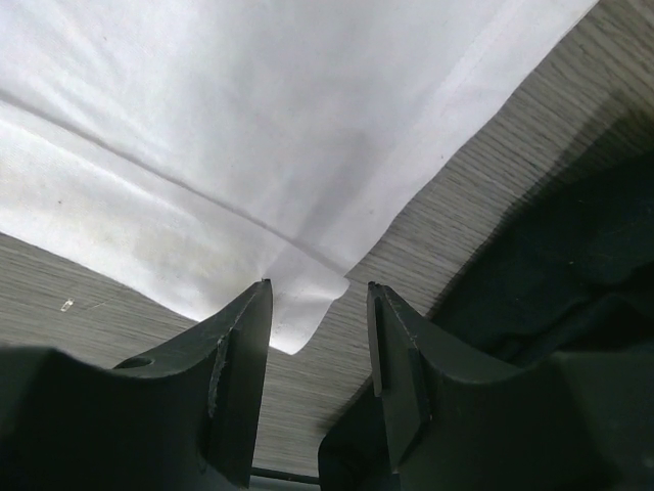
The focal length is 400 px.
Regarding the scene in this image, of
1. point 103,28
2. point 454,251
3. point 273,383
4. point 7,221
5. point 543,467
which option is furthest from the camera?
point 273,383

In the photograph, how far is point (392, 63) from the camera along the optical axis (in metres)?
0.121

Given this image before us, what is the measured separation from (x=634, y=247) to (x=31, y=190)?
0.205m

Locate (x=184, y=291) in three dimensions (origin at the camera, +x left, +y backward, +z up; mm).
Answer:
(55, -153, -18)

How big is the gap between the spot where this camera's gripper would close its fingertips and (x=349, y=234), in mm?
26

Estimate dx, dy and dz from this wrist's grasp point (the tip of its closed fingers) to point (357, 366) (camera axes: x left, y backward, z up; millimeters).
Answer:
(-17, -56, -44)

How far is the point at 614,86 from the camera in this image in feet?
0.440

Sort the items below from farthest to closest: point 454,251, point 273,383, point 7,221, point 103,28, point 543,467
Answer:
point 273,383 → point 454,251 → point 7,221 → point 103,28 → point 543,467

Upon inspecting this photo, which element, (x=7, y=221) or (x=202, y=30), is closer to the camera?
(x=202, y=30)

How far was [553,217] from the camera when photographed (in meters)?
0.148

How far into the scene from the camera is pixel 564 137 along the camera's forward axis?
14.3cm

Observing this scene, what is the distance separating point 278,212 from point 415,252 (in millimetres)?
59

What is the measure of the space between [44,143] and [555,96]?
0.543 ft

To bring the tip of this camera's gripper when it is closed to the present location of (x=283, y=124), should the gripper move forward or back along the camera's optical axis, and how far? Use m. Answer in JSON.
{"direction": "back", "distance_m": 0.020}

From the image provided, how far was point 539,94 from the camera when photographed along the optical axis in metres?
0.133

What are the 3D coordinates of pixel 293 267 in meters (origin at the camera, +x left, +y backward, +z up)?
(0.014, -0.159, -0.009)

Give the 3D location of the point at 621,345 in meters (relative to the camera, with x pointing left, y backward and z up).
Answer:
(-0.115, -0.156, -0.039)

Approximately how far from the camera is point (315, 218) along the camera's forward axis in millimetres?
150

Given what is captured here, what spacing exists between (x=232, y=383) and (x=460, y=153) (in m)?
0.107

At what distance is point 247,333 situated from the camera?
0.102 m

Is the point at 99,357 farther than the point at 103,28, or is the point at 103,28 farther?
the point at 99,357

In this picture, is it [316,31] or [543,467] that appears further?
[316,31]

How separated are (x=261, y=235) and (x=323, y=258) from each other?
27mm

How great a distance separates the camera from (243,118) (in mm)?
127

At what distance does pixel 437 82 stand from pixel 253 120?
59 millimetres

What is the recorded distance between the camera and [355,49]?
0.118m

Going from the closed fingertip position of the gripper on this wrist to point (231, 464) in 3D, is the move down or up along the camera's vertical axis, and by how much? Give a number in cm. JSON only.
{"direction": "down", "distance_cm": 3.1}
